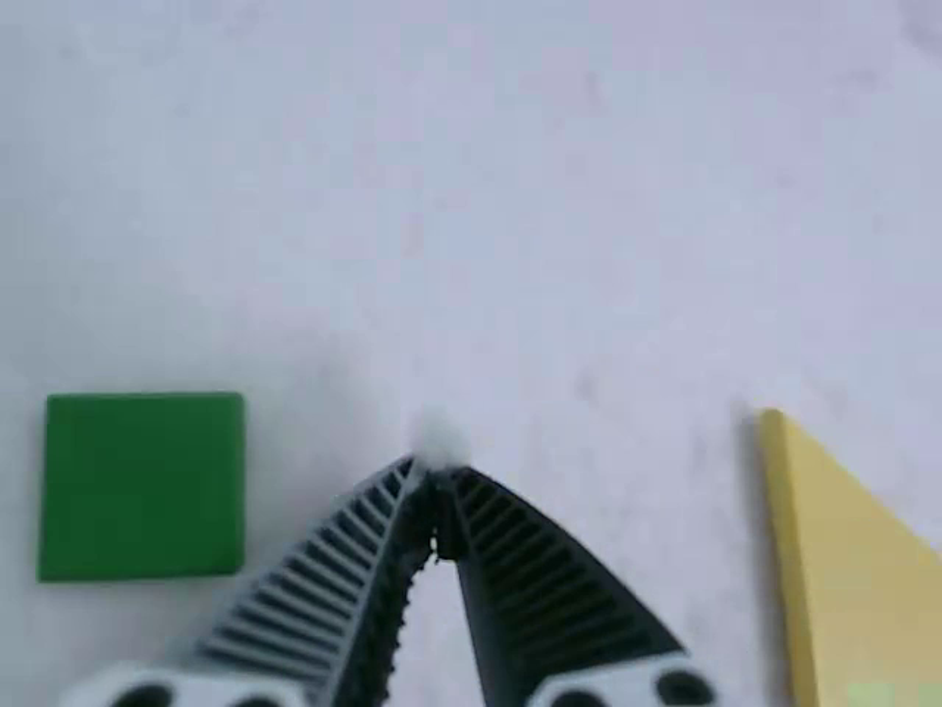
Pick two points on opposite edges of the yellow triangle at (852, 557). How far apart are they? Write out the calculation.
Real size: about 3.4 cm
Endpoints: (776, 568), (930, 547)
Apparent size = sqrt((930 - 776)^2 + (568 - 547)^2) = 155 px
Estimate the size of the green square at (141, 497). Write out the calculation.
Real size: about 3.5 cm
Endpoints: (141, 394), (141, 578)
Apparent size = 578 - 394 = 184 px
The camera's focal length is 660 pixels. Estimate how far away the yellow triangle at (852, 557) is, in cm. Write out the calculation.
Distance = focal length * real size / apparent size = 660 * 3.4 / 155 = 14.5 cm
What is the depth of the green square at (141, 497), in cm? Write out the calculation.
Distance = focal length * real size / apparent size = 660 * 3.5 / 184 = 12.6 cm
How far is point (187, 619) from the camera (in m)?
0.134
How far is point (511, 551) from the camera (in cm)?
9.7
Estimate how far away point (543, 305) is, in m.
0.157
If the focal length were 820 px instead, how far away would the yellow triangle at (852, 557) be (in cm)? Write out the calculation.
Distance = focal length * real size / apparent size = 820 * 3.4 / 155 = 18.0 cm
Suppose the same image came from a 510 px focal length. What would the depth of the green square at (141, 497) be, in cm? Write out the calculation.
Distance = focal length * real size / apparent size = 510 * 3.5 / 184 = 9.7 cm
